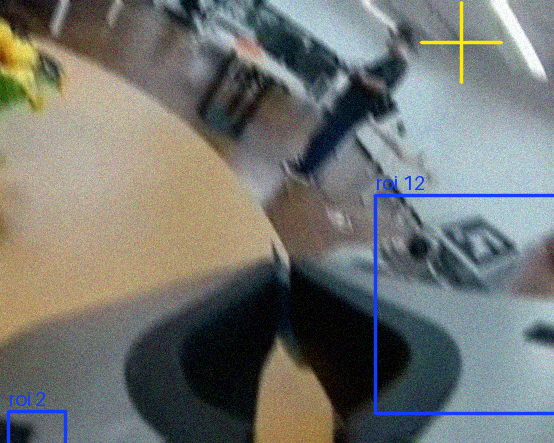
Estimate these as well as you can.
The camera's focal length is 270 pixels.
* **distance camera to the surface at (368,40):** 14 ft
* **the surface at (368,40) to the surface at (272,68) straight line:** 12 ft
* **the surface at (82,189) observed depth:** 1 ft
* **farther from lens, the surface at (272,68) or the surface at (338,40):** The surface at (338,40)
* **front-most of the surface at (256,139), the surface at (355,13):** The surface at (256,139)
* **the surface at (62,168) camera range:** 1 ft
